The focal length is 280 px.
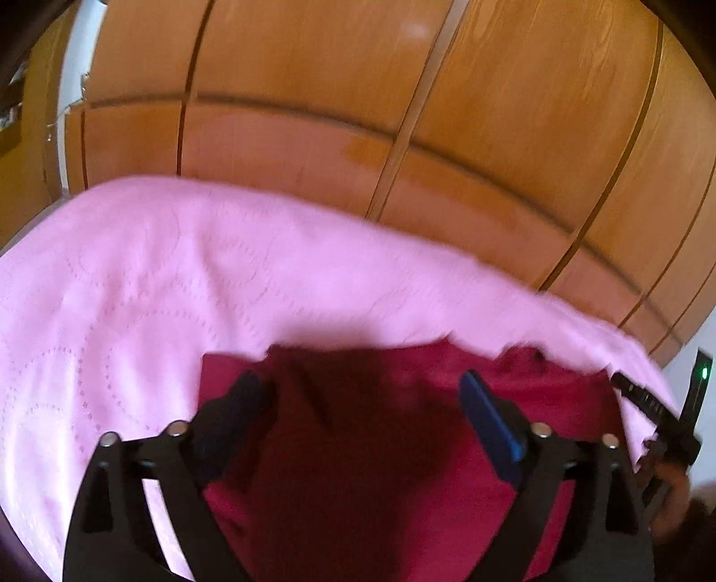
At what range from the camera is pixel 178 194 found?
0.301 meters

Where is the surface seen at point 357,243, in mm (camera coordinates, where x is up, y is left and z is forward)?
(67, 0, 340)

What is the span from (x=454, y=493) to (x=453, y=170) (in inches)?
16.33

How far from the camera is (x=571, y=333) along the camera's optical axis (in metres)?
0.370

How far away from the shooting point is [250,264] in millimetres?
258

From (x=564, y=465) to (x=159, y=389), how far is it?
213 millimetres

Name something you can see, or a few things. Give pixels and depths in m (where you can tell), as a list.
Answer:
- pink bedspread (134, 291): 0.181 m
- garment (367, 447)

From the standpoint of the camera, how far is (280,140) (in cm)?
36.9

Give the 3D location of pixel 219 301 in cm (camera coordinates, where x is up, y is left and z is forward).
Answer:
(-0.3, 11.7, 21.1)

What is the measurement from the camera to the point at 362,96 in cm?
31.9

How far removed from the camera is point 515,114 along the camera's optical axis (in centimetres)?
29.8

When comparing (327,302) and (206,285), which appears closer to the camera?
(206,285)

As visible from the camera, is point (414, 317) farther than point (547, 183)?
No

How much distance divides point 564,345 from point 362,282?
0.342m

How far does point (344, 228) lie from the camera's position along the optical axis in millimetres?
359

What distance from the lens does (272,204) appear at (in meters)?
0.346

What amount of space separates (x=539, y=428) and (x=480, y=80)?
42.8 centimetres

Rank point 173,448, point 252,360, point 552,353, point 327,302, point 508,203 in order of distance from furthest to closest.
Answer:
point 508,203 → point 552,353 → point 327,302 → point 252,360 → point 173,448
